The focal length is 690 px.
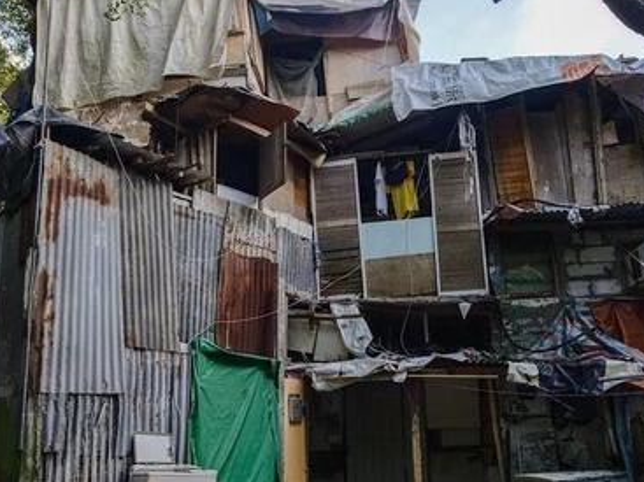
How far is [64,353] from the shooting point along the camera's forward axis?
834cm

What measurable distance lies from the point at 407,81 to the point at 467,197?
260 centimetres

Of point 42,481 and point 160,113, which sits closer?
point 42,481

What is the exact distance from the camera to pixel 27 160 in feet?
29.9

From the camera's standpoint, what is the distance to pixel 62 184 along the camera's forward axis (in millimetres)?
8938

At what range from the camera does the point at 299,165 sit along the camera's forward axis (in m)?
13.4

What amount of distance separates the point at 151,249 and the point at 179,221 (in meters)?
0.78

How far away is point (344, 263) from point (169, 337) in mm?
4530

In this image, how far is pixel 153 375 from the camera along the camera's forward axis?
909cm

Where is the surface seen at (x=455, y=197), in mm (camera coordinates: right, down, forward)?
(2556, -838, 13139)

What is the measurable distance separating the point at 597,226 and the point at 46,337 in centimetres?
1008

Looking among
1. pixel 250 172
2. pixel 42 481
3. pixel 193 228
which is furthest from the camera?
pixel 250 172

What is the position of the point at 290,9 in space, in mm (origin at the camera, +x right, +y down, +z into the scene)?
(-647, -4798, 14452)

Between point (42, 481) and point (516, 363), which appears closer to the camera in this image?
point (42, 481)

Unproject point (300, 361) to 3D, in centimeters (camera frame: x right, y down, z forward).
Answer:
(-36, 207, 1175)

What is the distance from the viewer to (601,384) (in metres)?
10.6

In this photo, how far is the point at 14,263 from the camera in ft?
30.0

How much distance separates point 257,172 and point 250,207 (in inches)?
43.7

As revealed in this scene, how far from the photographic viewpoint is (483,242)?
12.9 metres

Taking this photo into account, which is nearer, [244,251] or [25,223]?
[25,223]

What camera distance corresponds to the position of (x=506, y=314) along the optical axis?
1289 cm

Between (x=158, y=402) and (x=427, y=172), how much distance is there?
23.1ft

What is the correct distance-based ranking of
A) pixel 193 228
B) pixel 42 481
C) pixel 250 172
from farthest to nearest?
pixel 250 172
pixel 193 228
pixel 42 481
